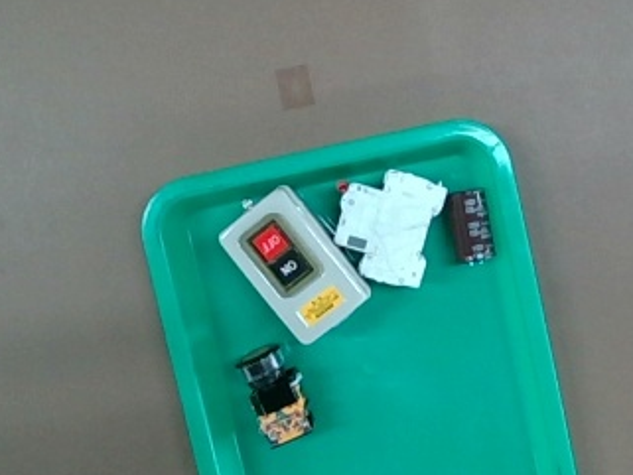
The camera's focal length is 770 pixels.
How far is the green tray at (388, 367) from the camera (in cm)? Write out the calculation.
True size ~ 26.0 cm
Edges: (187, 413), (546, 332)
Size in pixels = sqrt((546 - 187)**2 + (413 - 332)**2) = 368 px
Depth = focal length * true size / size in pixels = 770 * 26.0 / 368 = 54.4 cm
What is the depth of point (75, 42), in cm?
54.5
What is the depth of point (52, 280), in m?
0.554
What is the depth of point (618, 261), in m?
0.574
